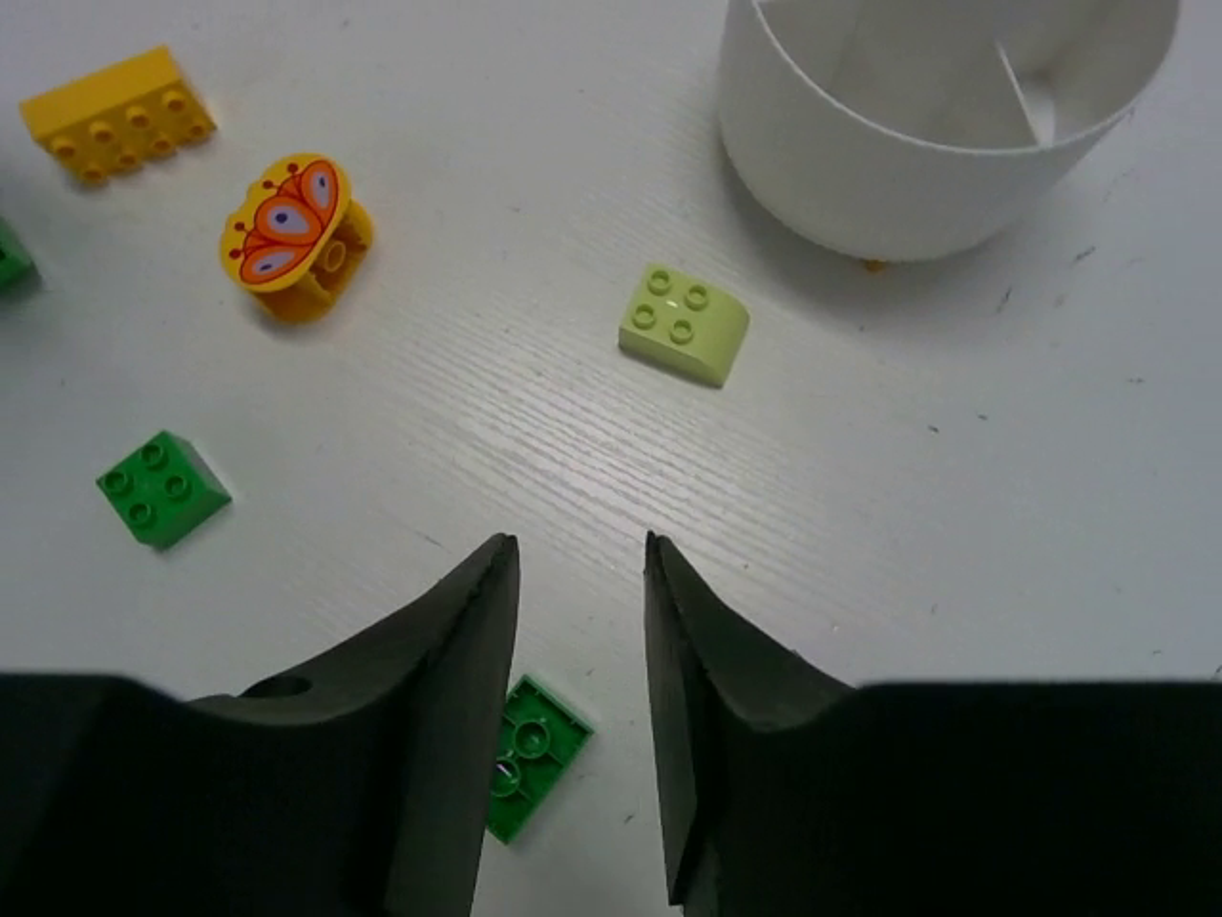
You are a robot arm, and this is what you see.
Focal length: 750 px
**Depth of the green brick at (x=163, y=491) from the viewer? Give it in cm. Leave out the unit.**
27.9

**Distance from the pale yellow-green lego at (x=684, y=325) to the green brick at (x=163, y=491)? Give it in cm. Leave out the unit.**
20.9

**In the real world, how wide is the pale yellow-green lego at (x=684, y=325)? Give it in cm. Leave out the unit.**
4.8

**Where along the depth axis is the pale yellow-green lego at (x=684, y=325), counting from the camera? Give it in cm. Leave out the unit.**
29.7

